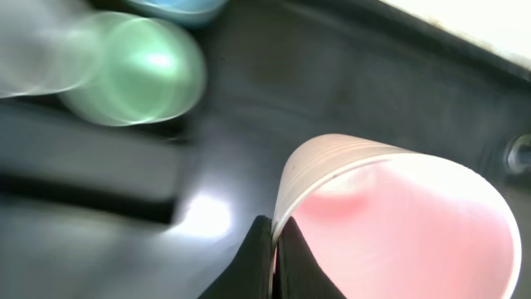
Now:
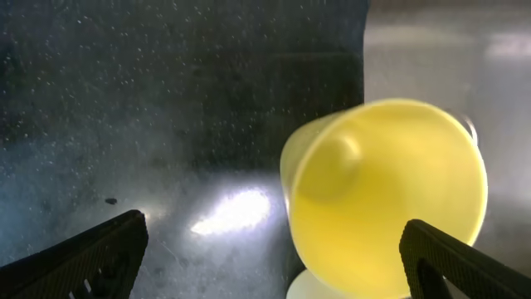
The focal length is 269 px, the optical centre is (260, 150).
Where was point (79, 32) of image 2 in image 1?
[259, 166]
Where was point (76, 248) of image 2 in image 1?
on the gripper
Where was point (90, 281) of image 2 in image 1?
on the gripper
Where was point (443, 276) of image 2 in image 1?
on the gripper
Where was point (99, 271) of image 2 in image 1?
on the gripper
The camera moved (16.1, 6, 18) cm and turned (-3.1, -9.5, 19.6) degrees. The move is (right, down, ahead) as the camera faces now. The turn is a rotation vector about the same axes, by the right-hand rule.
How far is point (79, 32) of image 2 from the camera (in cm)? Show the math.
Match in image 1: (259, 166)
Lens distortion: small
Without the rotation = (259, 166) rotated by (3.1, 9.5, -19.6) degrees = (306, 144)
Shift in x = 306 - 79 = 227 px
Pixels from centre = 306 - 260 = 46 px
Depth = (focal length * move right - pixels from centre * move ahead) / shift = (269 * 16.1 - 46 * 18) / 227 = (4330.9 - 828) / 227 = 3502.9 / 227 = 15.4 cm
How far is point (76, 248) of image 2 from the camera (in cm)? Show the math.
Match in image 1: it moves with the camera, so can't triangulate
Depth by eye ~ 6.8 cm
